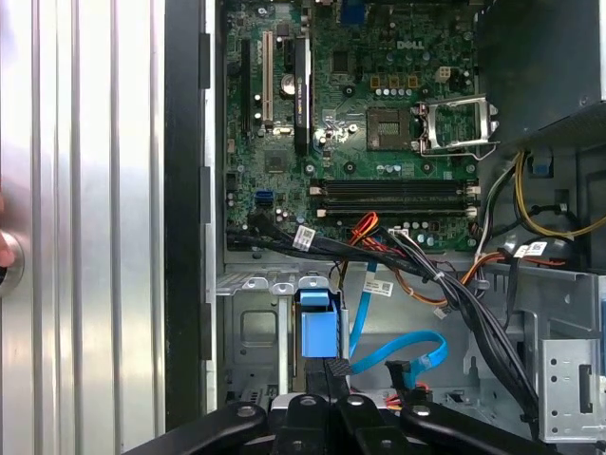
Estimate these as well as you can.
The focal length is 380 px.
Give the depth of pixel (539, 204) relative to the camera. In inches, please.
14.9 inches
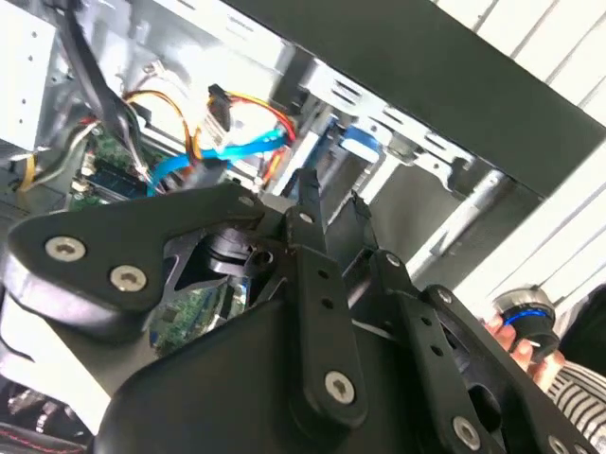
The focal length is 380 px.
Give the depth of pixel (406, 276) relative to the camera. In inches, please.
4.7 inches
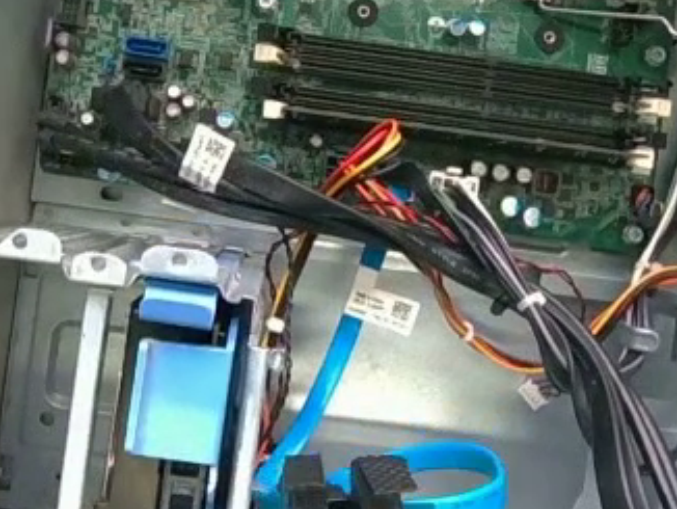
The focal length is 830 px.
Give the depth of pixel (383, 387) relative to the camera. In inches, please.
13.8 inches
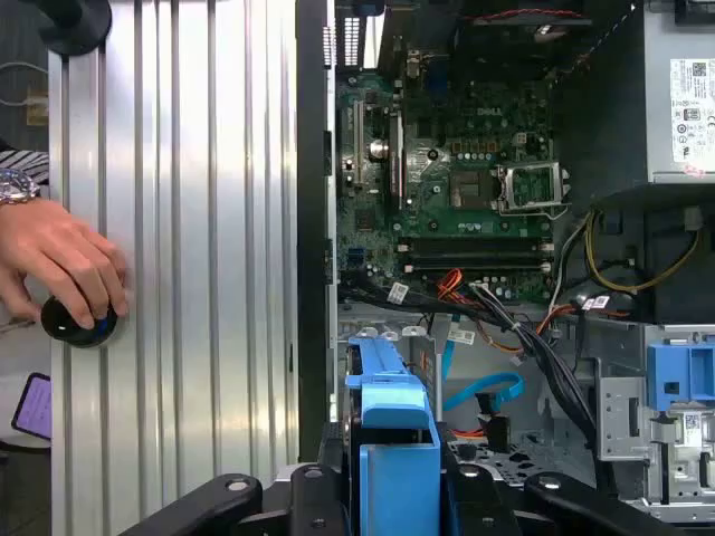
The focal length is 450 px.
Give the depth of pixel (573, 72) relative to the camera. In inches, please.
17.1 inches
